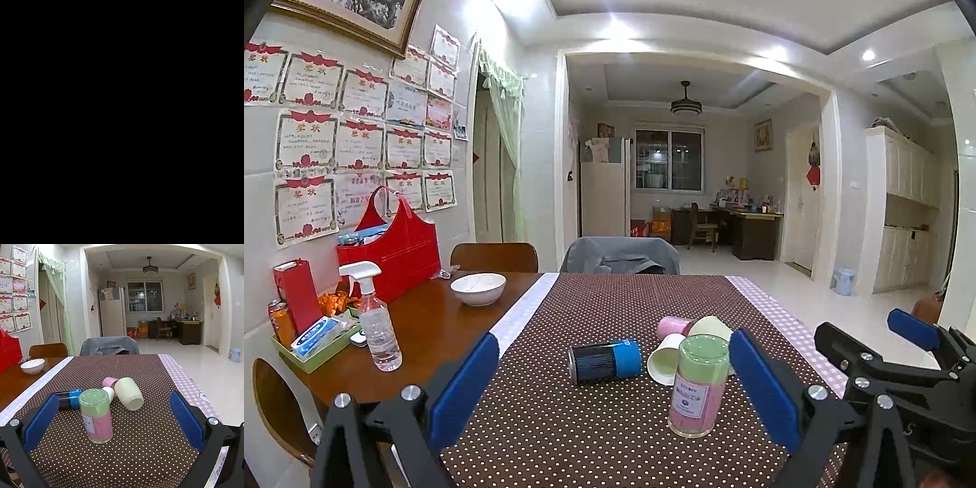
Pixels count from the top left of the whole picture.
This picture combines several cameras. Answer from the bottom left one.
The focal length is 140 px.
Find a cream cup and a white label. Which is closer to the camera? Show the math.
Cream cup: at (129, 393), depth ≈ 40.6 cm
White label: at (89, 424), depth ≈ 27.8 cm
Depths: 27.8 < 40.6
Closer to the camera: white label
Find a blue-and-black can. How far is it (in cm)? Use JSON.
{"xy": [68, 398], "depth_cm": 41.0}
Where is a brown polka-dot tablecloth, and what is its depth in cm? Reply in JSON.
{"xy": [135, 451], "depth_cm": 26.4}
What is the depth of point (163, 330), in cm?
443.1
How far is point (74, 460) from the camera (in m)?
0.24
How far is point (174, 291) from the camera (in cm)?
453.1
